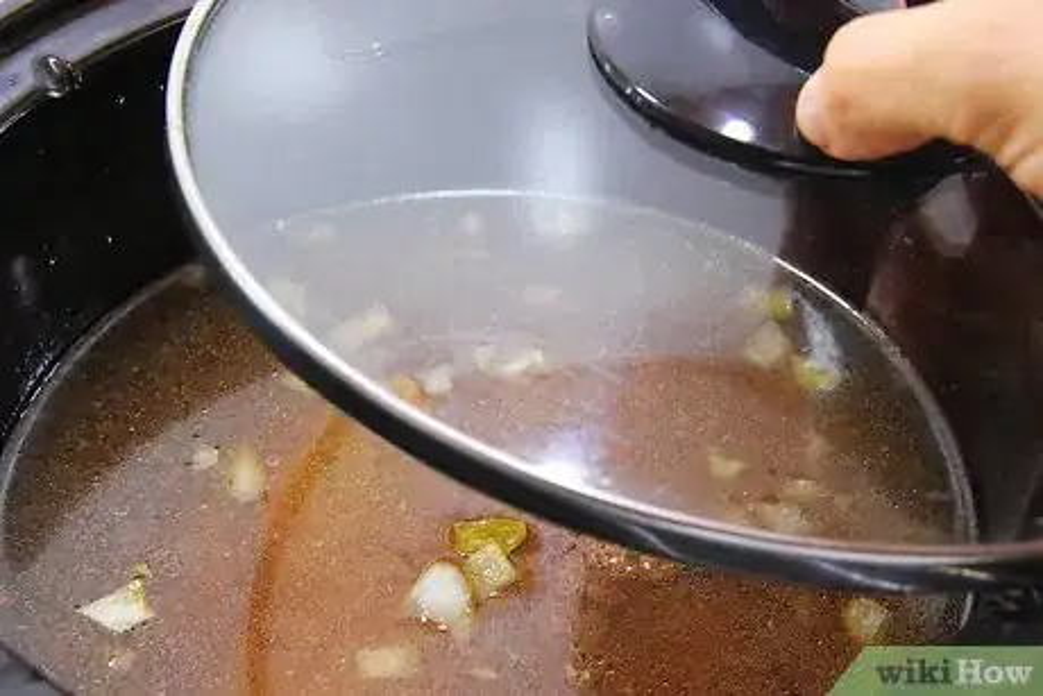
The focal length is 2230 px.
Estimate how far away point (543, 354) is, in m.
0.502
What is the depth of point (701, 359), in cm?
51.6
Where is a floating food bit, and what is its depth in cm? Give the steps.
Location: (488, 533)
Edge pixels: (450, 538), (527, 531)
Size in pixels = sqrt((527 - 450)^2 + (538 - 531)^2) = 77 px
Actual size: about 1.9 cm
Depth = focal length * actual size / size in pixels = 2230 * 1.9 / 77 = 55.0 cm
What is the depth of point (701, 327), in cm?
51.8
